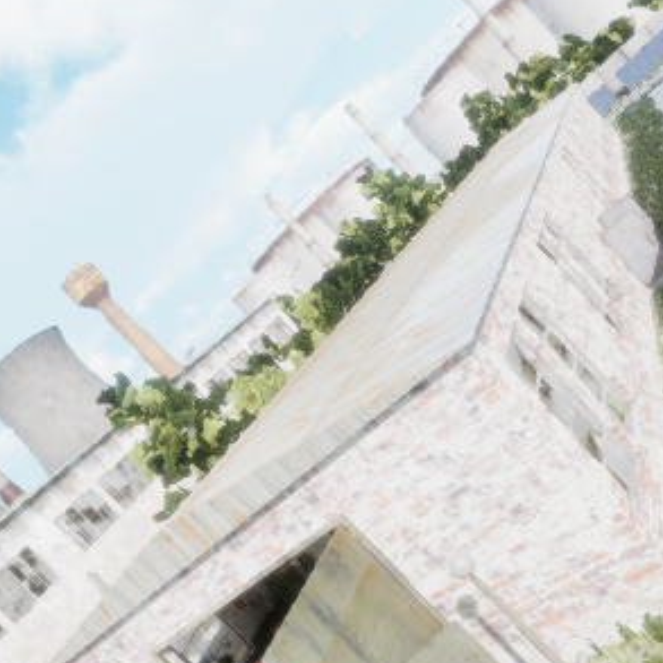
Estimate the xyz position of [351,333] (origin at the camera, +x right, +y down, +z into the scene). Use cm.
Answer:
(51, 7, 1729)

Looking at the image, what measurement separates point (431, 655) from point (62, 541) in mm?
36640

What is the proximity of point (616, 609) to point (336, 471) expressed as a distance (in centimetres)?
457

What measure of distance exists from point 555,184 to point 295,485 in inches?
578

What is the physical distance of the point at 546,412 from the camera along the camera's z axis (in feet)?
33.5

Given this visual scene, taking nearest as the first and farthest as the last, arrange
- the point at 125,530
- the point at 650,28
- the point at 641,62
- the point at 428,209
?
the point at 125,530 < the point at 428,209 < the point at 641,62 < the point at 650,28

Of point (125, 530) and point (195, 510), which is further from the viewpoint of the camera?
point (125, 530)

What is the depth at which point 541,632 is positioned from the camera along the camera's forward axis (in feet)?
36.0

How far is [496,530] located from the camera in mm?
10571

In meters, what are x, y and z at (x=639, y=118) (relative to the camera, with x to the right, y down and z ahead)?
(20.93, -14.39, 48.48)

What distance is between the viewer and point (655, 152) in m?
35.4

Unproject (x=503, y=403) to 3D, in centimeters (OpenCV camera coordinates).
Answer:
(235, 99, 978)

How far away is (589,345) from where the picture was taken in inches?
544

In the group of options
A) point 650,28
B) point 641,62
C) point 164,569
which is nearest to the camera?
point 164,569

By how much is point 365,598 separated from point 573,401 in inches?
179

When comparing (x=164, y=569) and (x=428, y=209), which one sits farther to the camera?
(x=428, y=209)

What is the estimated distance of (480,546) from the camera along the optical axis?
10771mm

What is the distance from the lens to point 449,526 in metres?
10.8

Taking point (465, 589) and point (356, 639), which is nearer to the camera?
point (356, 639)

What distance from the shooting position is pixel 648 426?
13.2 metres

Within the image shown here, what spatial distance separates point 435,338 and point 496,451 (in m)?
1.89

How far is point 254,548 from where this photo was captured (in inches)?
483

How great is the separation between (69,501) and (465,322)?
129 feet
